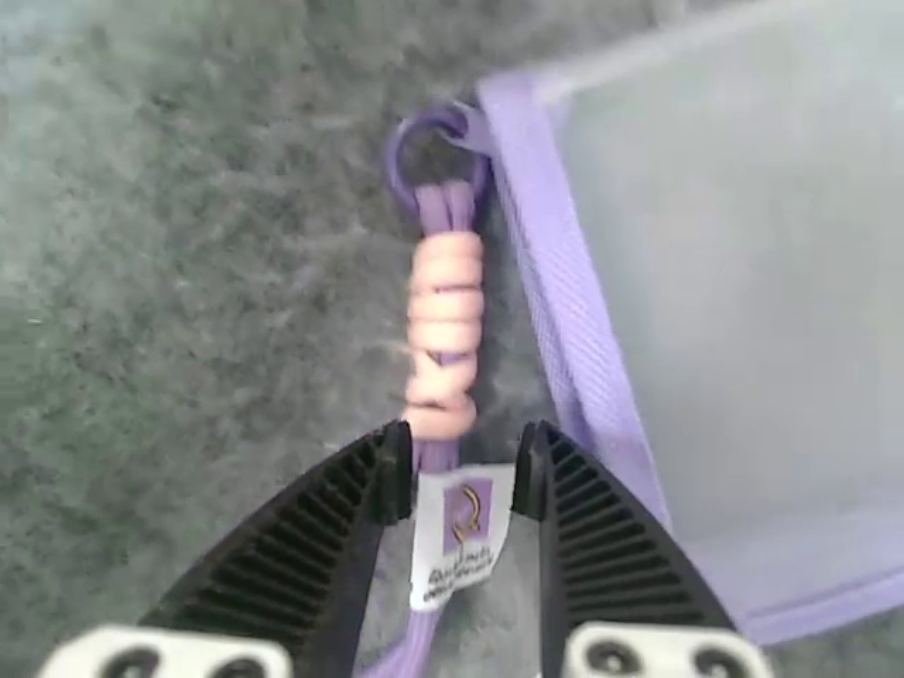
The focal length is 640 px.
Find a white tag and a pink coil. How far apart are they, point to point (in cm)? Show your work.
White tag: pixel (461, 537), depth ≈ 13.8 cm
Pink coil: pixel (445, 311), depth ≈ 12.4 cm
Offset in the image plane ≈ 4.8 cm
Depth offset = 13.8 − 12.4 = 1.4 cm
Straight-line distance = √(offset in the image plane² + depth offset²) = √(4.8² + 1.4²) = 5.0 cm
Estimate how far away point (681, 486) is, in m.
0.15
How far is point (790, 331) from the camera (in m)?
0.14
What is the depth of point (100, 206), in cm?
14.0
